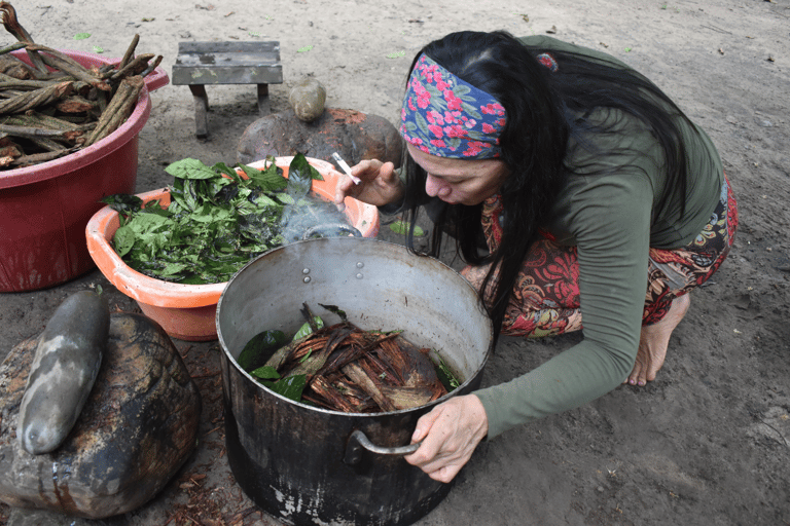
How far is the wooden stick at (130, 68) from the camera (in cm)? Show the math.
Edge pixels: (116, 81), (153, 53)
Physical span ≈ 23.9 cm
Span in pixels = √((153 - 116)² + (81 - 53)²) = 46 px
Focal length ≈ 540 px
Distance = focal length · physical span / span in pixels = 540 · 23.9 / 46 = 280.6 cm
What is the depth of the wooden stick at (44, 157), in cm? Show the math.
Edge pixels: (4, 165), (75, 149)
Physical span ≈ 31.3 cm
Span in pixels = √((75 - 4)² + (165 - 149)²) = 73 px
Distance = focal length · physical span / span in pixels = 540 · 31.3 / 73 = 231.5 cm
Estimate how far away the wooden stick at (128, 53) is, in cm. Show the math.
Edge pixels: (138, 34), (119, 69)
Physical span ≈ 21.1 cm
Span in pixels = √((138 - 119)² + (69 - 34)²) = 40 px
Distance = focal length · physical span / span in pixels = 540 · 21.1 / 40 = 284.9 cm
